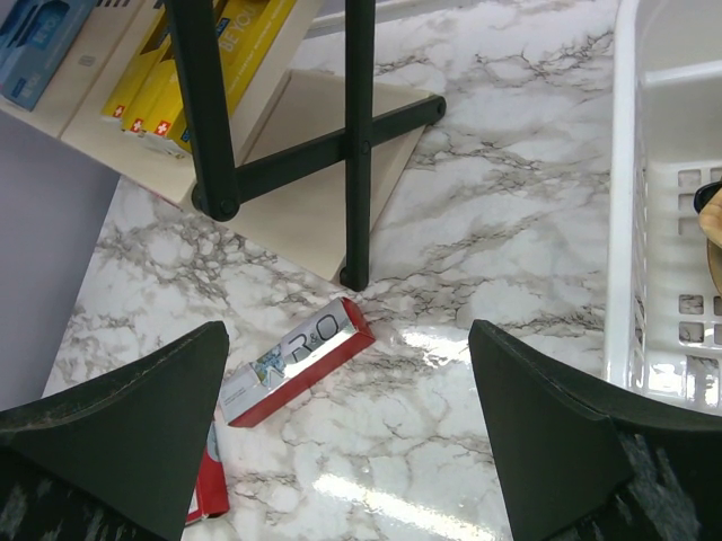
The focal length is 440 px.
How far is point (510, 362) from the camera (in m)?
0.108
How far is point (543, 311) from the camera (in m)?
0.400
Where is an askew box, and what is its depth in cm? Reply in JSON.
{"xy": [336, 333], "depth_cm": 44.6}
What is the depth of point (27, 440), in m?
0.061
